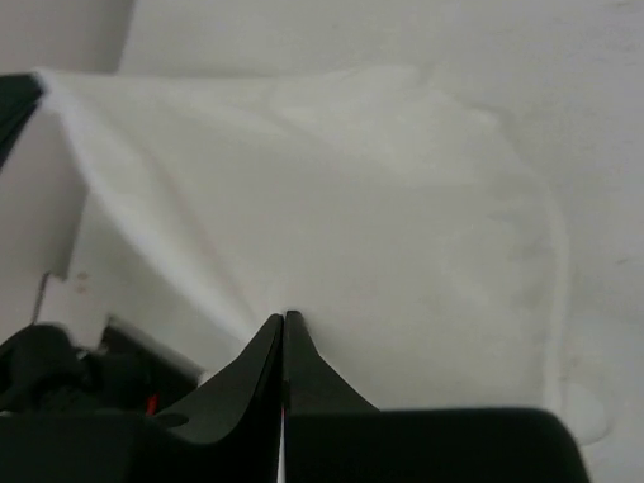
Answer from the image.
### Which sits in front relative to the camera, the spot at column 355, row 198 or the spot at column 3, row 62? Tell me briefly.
Going with the spot at column 355, row 198.

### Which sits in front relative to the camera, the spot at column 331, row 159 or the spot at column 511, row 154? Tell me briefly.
Going with the spot at column 511, row 154.

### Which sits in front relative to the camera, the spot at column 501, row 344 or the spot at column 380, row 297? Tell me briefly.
Going with the spot at column 501, row 344.

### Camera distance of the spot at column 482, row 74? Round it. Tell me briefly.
Depth: 34 centimetres.

